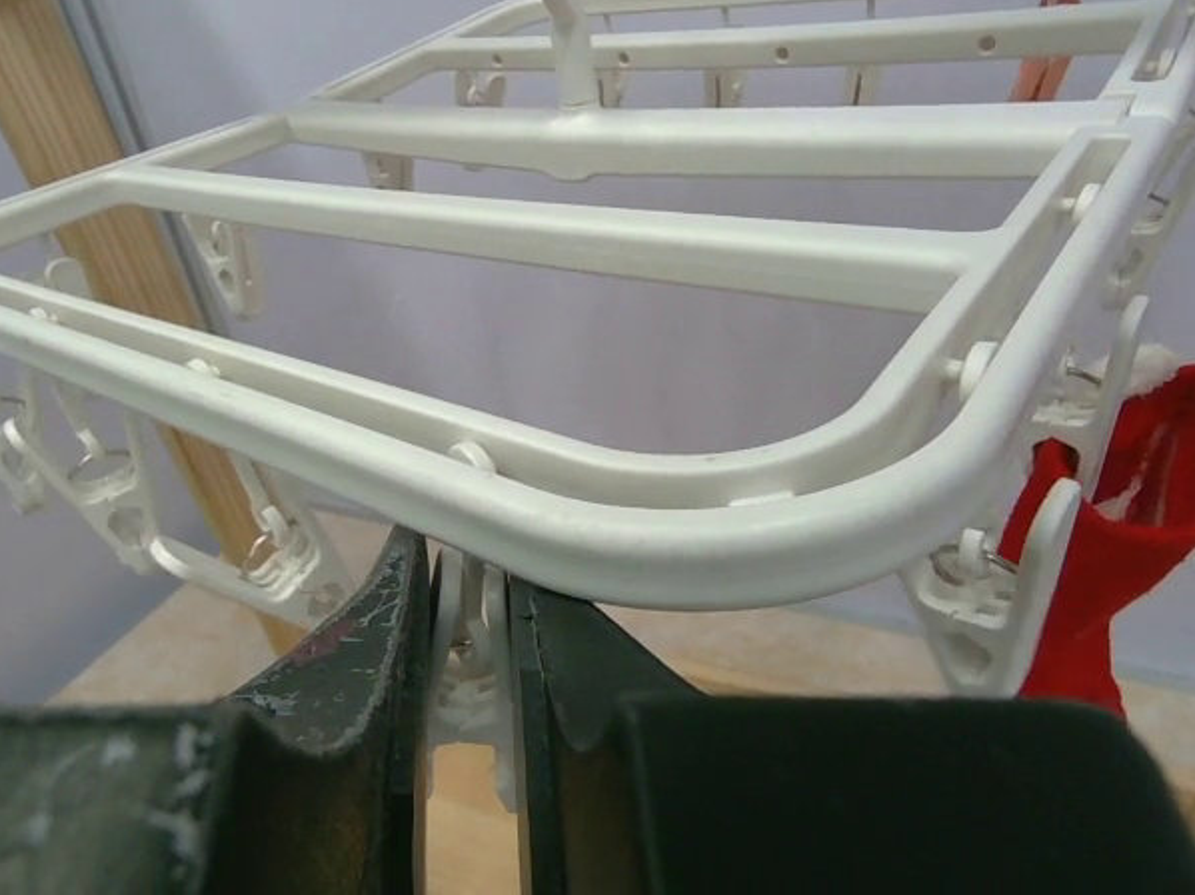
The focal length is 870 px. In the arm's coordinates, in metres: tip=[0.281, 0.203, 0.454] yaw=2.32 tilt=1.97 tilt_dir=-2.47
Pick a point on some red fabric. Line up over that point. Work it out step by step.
Red fabric: at (1170, 450)
Spot straight below the gripper: (485, 540)
Offset right in the picture ≈ 0.159 m
Offset up in the picture ≈ 0.056 m
Picture right, in the arm's axes = (cos(yaw), sin(yaw)) = (cos(2.32), sin(2.32)) = (-0.681, 0.732)
Picture up, in the arm's axes = (-sin(yaw), cos(yaw)) = (-0.732, -0.681)
Move = offset right · picture right + offset up · picture up = 0.159 · (-0.681, 0.732) + 0.056 · (-0.732, -0.681) = (-0.149, 0.078) m
Goal = tip + move = (0.281, 0.203) + (-0.149, 0.078) = (0.132, 0.281) m
Distance to move = √((-0.149)² + 0.078²) = 0.168 m
Lined up already (within 0.02 m)? 0.168 ≥ 0.02, so no
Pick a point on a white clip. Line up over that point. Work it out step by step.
White clip: at (228, 246)
Spot straight below the gripper: (485, 540)
Offset right in the picture ≈ -0.102 m
Offset up in the picture ≈ 0.204 m
Picture right, in the arm's axes = (cos(yaw), sin(yaw)) = (cos(2.32), sin(2.32)) = (-0.681, 0.732)
Picture up, in the arm's axes = (-sin(yaw), cos(yaw)) = (-0.732, -0.681)
Move = offset right · picture right + offset up · picture up = -0.102 · (-0.681, 0.732) + 0.204 · (-0.732, -0.681) = (-0.080, -0.214) m
Goal = tip + move = (0.281, 0.203) + (-0.080, -0.214) = (0.201, -0.011) m
Distance to move = √((-0.080)² + (-0.214)²) = 0.228 m
Lined up already (within 0.02 m)? 0.228 ≥ 0.02, so no
